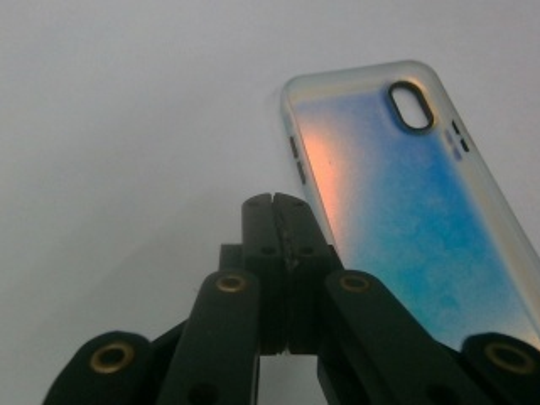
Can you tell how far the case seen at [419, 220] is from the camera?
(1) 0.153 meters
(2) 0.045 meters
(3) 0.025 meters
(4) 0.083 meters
(1)
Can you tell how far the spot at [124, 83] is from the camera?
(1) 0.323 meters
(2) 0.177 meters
(2)
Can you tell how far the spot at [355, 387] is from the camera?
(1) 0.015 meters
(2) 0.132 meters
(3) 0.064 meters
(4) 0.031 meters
(3)
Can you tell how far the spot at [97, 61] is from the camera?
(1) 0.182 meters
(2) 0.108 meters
(1)
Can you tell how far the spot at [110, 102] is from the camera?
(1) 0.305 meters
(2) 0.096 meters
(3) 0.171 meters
(3)
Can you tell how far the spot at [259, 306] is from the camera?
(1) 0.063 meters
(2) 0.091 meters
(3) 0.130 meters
(1)
